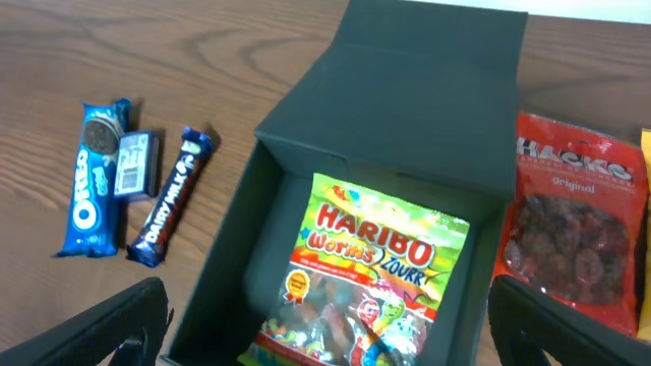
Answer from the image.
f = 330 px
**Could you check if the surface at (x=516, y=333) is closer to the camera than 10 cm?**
Yes

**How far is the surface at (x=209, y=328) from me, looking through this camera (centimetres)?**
26.7 cm

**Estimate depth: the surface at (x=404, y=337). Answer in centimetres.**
26.2 cm

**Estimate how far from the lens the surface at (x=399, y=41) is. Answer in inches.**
14.6 in

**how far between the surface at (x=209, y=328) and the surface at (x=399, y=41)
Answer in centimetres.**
34.6 cm

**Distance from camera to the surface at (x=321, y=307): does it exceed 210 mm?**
Yes

